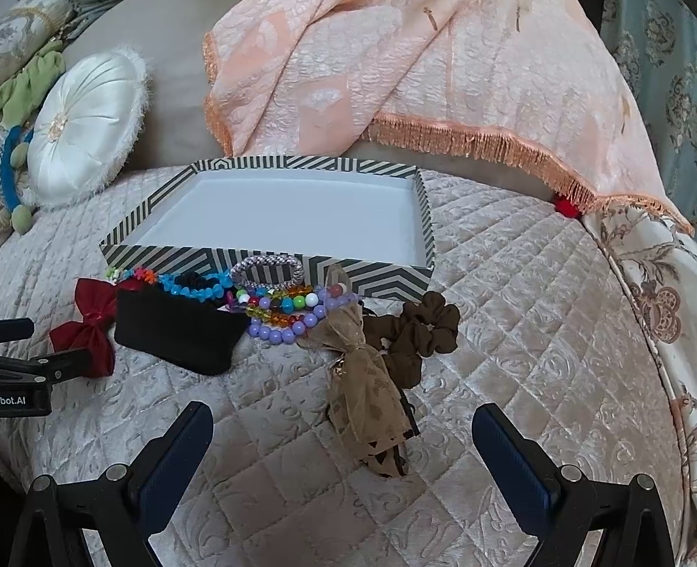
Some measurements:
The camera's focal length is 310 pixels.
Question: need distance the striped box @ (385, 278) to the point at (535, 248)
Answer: Between the striped box @ (385, 278) and the point at (535, 248), the distance is 226 millimetres.

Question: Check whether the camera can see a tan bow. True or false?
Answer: True.

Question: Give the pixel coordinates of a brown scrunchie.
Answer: (420, 333)

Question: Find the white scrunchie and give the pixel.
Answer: I can't see the white scrunchie here.

